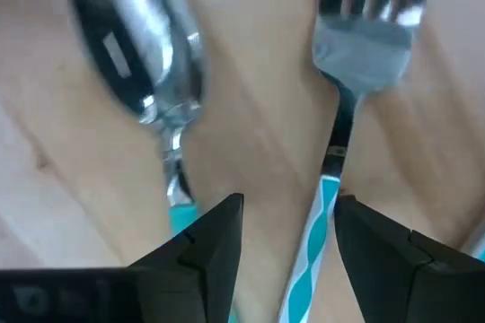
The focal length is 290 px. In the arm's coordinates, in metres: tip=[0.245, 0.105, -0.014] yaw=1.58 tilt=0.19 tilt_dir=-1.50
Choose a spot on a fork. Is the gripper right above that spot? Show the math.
Fork: pixel (358, 45)
Where the gripper would land: (294, 211)
Gap right in the picture ≈ 0.017 m
Gap up in the picture ≈ 0.058 m
Picture right, in the arm's axes = (cos(yaw), sin(yaw)) = (cos(1.58), sin(1.58)) = (-0.009, 1.000)
Picture up, in the arm's axes = (-sin(yaw), cos(yaw)) = (-1.000, -0.009)
Move = gap right × picture right + gap up × picture up = 0.017 × (-0.009, 1.000) + 0.058 × (-1.000, -0.009) = (-0.058, 0.016) m
Goal = tip + move = (0.245, 0.105) + (-0.058, 0.016) = (0.187, 0.121) m
Distance to move = √((-0.058)² + 0.016²) = 0.060 m
Lined up (within 0.02 m)? 0.060 ≥ 0.02, so no
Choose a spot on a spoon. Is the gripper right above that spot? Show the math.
Spoon: pixel (138, 54)
Where the gripper would land: (294, 211)
Gap right in the picture ≈ -0.048 m
Gap up in the picture ≈ 0.055 m
Picture right, in the arm's axes = (cos(yaw), sin(yaw)) = (cos(1.58), sin(1.58)) = (-0.009, 1.000)
Picture up, in the arm's axes = (-sin(yaw), cos(yaw)) = (-1.000, -0.009)
Move = gap right × picture right + gap up × picture up = -0.048 × (-0.009, 1.000) + 0.055 × (-1.000, -0.009) = (-0.055, -0.048) m
Goal = tip + move = (0.245, 0.105) + (-0.055, -0.048) = (0.190, 0.057) m
Distance to move = √((-0.055)² + (-0.048)²) = 0.073 m
Lined up (within 0.02 m)? 0.073 ≥ 0.02, so no
